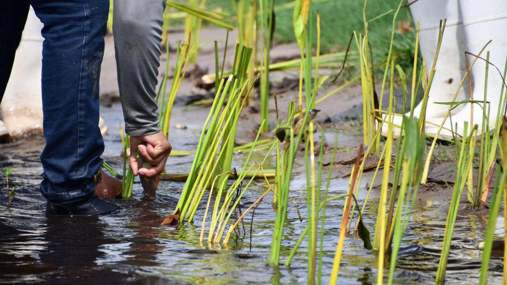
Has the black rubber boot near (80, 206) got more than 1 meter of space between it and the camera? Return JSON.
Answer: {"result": true}
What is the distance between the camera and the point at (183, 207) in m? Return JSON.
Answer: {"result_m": 2.14}
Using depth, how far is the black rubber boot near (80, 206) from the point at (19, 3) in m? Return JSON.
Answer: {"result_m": 0.57}
